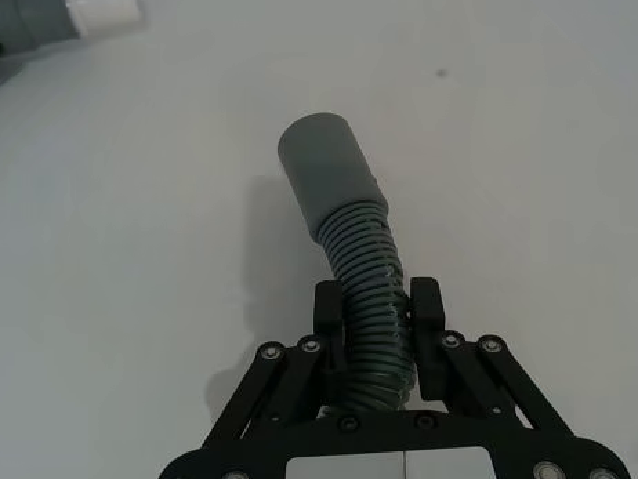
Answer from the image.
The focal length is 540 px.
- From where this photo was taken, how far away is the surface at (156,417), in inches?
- 6.6 in.
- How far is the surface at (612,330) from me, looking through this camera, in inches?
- Depth: 6.6 in.
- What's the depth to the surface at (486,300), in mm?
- The camera is 174 mm from the surface at (486,300).
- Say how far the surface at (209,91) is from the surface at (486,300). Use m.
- I'd say 0.133 m.
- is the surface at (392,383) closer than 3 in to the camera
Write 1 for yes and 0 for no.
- 0
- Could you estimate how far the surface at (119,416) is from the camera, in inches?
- Estimated at 6.6 in.
